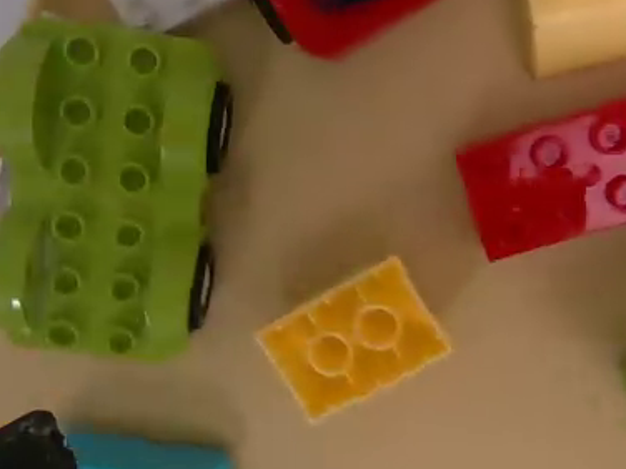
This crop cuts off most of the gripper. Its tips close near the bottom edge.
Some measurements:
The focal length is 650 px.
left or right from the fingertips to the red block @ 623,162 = right
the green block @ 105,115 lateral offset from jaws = left: 7.5 centimeters
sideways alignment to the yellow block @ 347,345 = left: 0.8 centimeters
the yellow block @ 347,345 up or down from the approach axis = down
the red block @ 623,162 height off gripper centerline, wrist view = up: 0.9 centimeters
